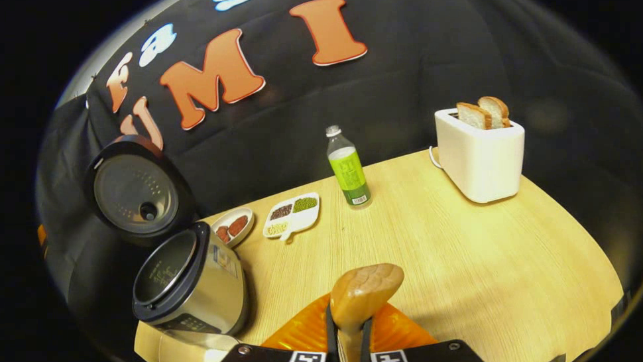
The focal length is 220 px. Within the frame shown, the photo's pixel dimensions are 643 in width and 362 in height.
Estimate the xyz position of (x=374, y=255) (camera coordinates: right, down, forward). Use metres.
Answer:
(0.088, 0.143, 0.330)

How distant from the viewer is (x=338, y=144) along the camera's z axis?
1.390 ft

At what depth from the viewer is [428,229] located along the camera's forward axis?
0.334m

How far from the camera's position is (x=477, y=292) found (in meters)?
0.182

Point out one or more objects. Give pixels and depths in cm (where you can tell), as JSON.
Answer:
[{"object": "small dish", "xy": [233, 225], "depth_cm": 62.7}, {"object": "pale translucent container", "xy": [185, 356]}, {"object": "table", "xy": [483, 256], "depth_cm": 22.5}, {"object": "wooden spoon", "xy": [364, 290], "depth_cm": 8.7}, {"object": "green-labelled bottle", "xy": [349, 169], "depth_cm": 43.7}, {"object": "white toaster", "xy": [482, 150], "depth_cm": 26.0}]

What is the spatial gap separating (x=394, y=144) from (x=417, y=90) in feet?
0.730

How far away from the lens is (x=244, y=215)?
0.675 m

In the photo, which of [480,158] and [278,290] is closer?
[480,158]

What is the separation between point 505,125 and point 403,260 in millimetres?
315

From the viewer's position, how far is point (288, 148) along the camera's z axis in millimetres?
699

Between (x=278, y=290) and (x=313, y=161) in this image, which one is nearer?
(x=278, y=290)

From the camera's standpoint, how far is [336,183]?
2.122ft

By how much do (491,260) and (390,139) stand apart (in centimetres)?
53.0

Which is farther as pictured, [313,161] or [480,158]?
[313,161]

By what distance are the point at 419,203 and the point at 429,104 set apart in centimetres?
40.0

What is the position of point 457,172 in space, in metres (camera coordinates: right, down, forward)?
(0.271, -0.027, 0.361)

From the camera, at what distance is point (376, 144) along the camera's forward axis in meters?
0.673

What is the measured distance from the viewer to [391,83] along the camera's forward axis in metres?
0.557
